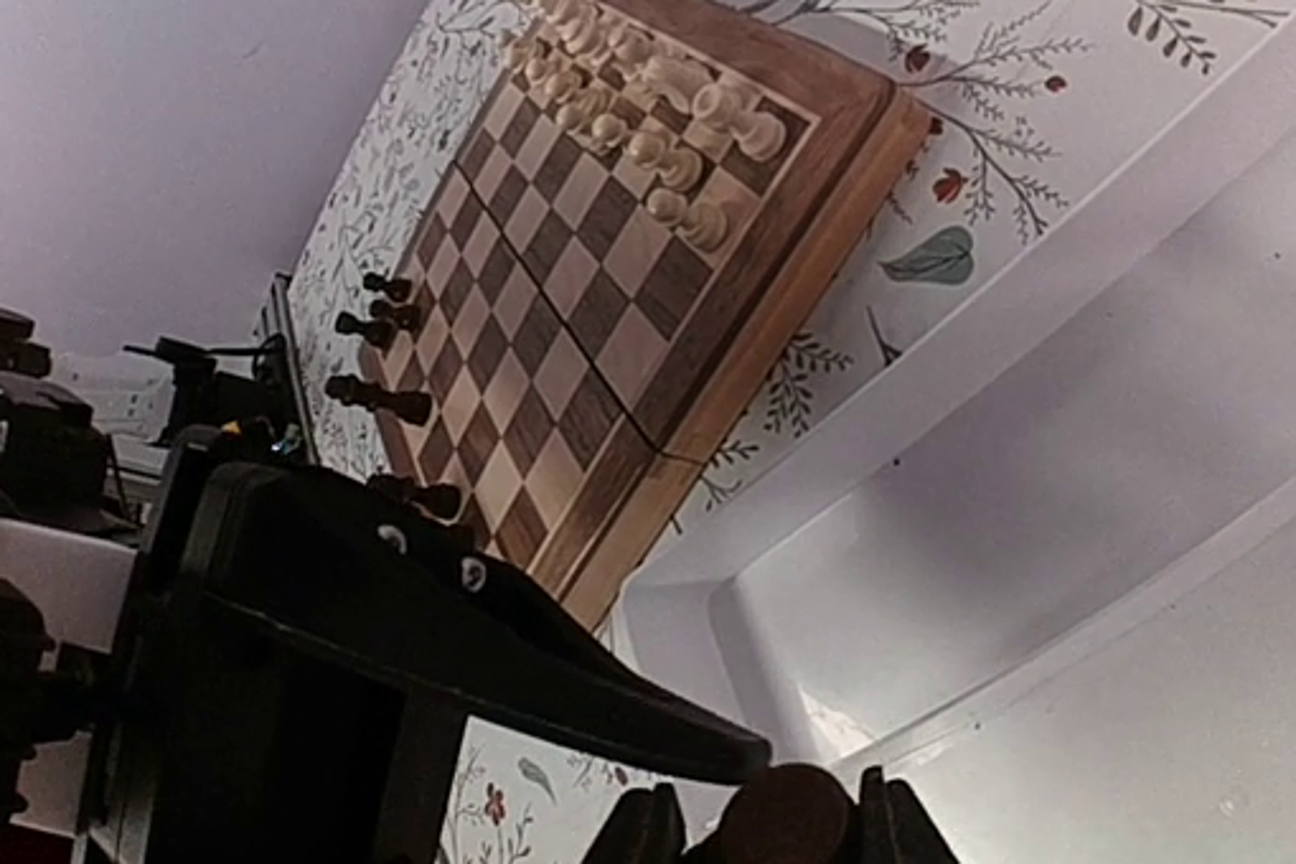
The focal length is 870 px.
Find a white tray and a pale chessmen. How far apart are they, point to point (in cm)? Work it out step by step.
White tray: at (1170, 565), depth ≈ 18.5 cm
Pale chessmen: at (725, 113), depth ≈ 26.9 cm
Difference across the image ≈ 16.8 cm
Depth difference = 26.9 − 18.5 = 8.4 cm
Total distance = √(difference across the image² + depth difference²) = √(16.8² + 8.4²) = 18.8 cm
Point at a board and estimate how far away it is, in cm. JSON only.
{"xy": [588, 354], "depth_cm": 32.9}
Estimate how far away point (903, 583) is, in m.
0.237
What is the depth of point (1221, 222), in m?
0.198
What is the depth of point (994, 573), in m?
0.218
